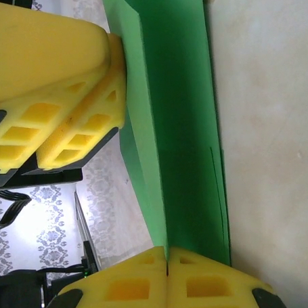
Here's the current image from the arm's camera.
forward distance from the fingertips along the approach axis to the sheet @ x=178, y=130 - 0.02 m.
wrist-cam TCP alignment to the sheet @ x=178, y=130 - Right 0.00 m / up 0.04 m.
